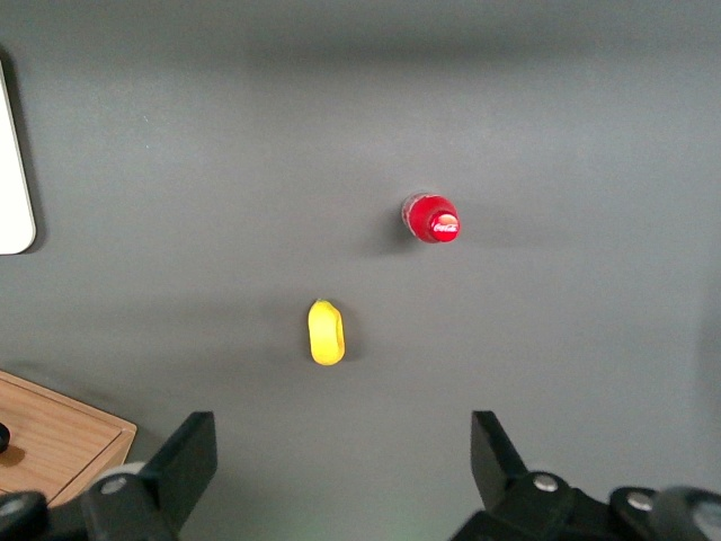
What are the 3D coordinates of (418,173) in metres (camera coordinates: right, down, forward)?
(0.065, -0.121, 0.572)

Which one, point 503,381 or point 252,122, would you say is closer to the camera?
point 252,122

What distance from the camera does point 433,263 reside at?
1.961ft

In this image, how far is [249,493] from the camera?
660 millimetres

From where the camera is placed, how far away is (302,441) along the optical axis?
2.115 ft

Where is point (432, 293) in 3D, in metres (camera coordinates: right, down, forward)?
(0.088, 0.036, 0.607)

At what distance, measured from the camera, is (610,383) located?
2.134ft

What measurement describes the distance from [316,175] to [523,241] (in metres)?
0.29

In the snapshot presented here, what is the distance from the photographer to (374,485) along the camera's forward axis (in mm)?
664

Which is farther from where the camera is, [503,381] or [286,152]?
[503,381]

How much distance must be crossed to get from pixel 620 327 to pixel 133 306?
0.67m

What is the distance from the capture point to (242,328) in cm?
60.7

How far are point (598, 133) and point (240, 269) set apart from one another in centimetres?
49.5

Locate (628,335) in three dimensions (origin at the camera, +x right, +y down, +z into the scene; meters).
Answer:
(0.368, 0.096, 0.635)

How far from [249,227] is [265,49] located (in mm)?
215

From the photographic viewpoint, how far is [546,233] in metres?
0.59

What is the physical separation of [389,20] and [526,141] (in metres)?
0.22

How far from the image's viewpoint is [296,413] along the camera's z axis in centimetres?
63.6

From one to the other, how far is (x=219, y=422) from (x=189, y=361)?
0.10 m

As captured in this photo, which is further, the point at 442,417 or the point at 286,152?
the point at 442,417

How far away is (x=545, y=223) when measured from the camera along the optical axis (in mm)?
592
